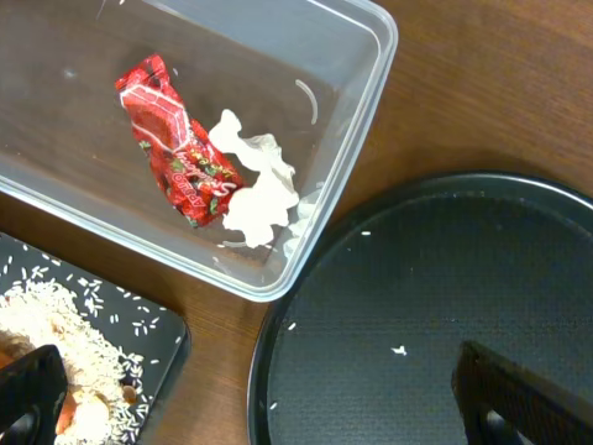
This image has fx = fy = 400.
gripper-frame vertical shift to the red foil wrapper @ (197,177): down: 0.033 m
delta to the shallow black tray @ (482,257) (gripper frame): right: 0.179 m, down: 0.096 m, forward: 0.210 m
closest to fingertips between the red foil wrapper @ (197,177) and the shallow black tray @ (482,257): the red foil wrapper
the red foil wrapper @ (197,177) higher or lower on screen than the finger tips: higher
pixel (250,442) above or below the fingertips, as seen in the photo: below
